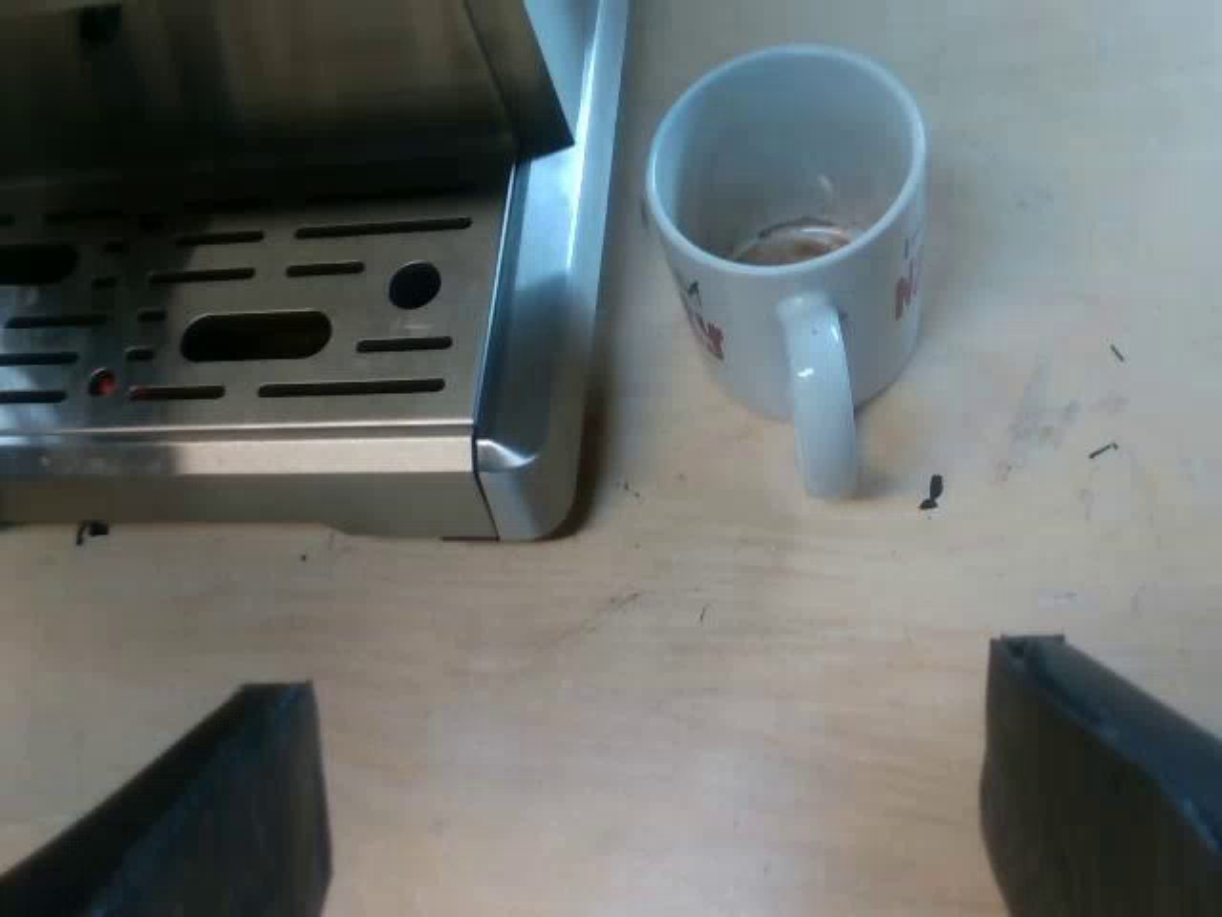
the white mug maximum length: 4.7 inches
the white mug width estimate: 3.1 inches
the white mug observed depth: 15.2 inches
